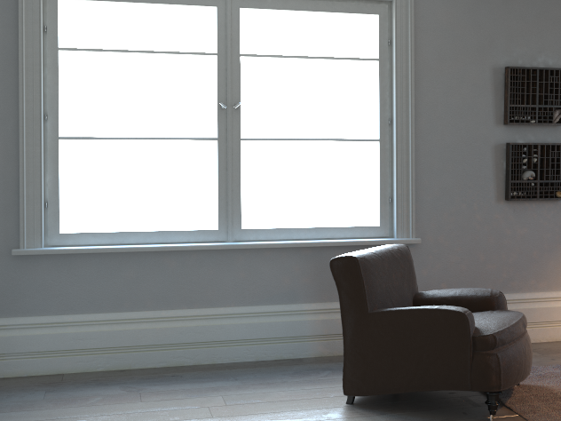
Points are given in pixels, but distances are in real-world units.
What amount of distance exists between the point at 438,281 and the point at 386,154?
3.19ft

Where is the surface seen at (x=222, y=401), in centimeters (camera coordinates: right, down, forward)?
(-31, 102, 429)

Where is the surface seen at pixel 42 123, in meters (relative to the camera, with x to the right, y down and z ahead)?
(-1.47, -0.54, 4.91)

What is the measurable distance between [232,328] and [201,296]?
0.95 ft

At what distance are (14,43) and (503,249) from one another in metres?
3.57

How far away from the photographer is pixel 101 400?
14.3ft

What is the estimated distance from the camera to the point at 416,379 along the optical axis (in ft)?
13.0

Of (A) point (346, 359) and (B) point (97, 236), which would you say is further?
(B) point (97, 236)

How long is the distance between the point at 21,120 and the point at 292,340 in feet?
7.27

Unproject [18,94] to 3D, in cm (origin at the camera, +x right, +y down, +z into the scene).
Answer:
(-161, -71, 488)

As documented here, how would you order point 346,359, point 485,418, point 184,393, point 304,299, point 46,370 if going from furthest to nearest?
point 304,299 > point 46,370 > point 184,393 > point 346,359 > point 485,418

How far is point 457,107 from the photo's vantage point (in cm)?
550

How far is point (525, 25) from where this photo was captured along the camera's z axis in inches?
220

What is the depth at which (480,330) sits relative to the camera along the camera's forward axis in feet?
12.7

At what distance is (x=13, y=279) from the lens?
4.93m

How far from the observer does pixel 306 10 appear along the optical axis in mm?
5279

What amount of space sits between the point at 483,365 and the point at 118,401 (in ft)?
6.40

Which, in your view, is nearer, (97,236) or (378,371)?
(378,371)

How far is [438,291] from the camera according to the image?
15.2 ft

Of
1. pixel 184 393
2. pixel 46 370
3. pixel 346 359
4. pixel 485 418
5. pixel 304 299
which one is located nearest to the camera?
pixel 485 418

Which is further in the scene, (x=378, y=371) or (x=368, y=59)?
(x=368, y=59)

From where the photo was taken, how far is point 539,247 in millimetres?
5672

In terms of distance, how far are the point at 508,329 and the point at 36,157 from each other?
2.96 metres
